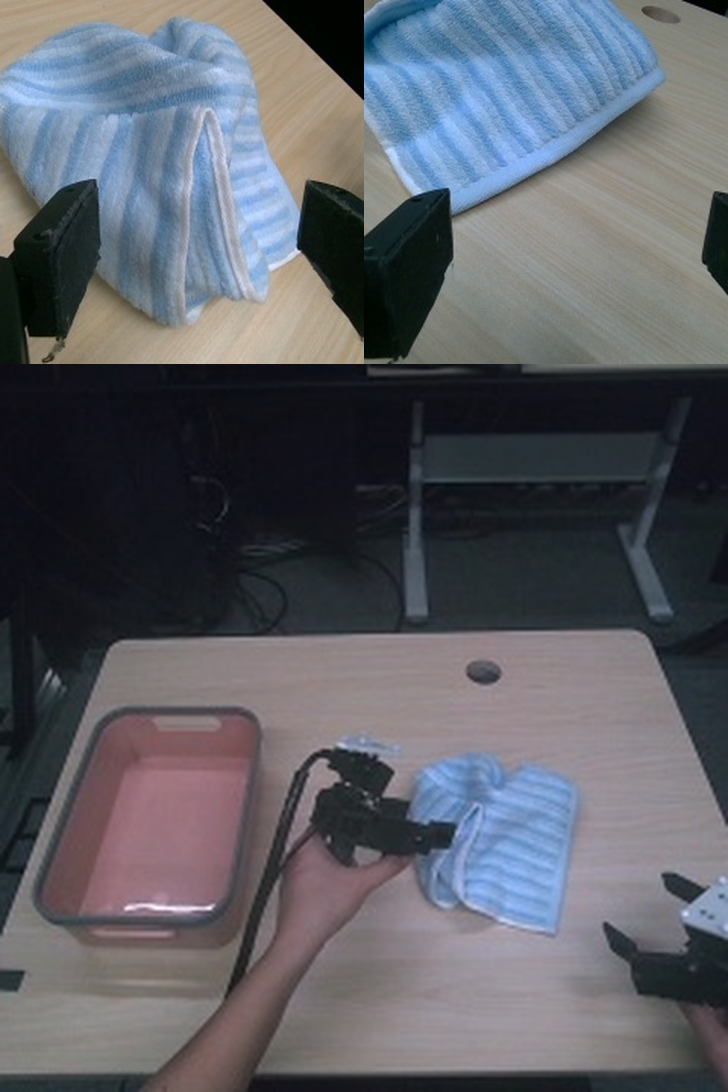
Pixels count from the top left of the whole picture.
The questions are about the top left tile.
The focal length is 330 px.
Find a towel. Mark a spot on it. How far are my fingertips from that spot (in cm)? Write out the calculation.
Where the fingertips would meet: at (201, 200), depth ≈ 11.2 cm
Towel: at (154, 160), depth ≈ 16.1 cm
Forward = object depth - fingertip depth = 16.1 - 11.2 = 4.9 cm
Right of the fingertips ≈ -1.8 cm
Down from the fingertips ≈ -1.7 cm
Distance = √(forward² + right² + down²) = √(4.9² + (-1.8)² + (-1.7)²) = 5.5 cm
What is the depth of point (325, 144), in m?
0.313
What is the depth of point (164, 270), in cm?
15.6
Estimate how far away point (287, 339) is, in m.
0.204
